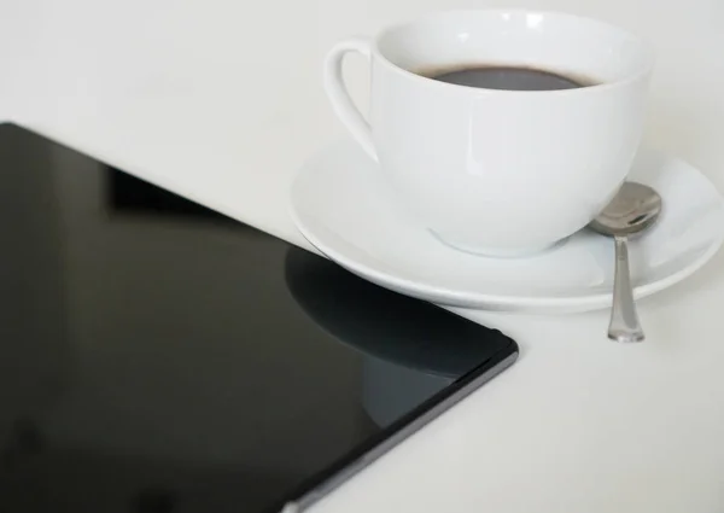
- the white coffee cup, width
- About 10.4 cm.
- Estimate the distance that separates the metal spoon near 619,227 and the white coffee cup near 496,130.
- About 7.5 cm.
